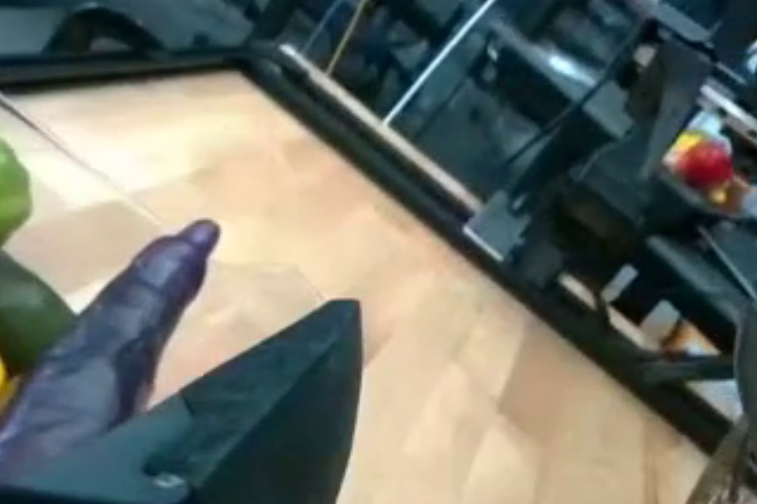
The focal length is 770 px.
end-effector offset to the purple eggplant at (83, 389) - 12 centimetres to the left, 8 centimetres down, 10 centimetres forward
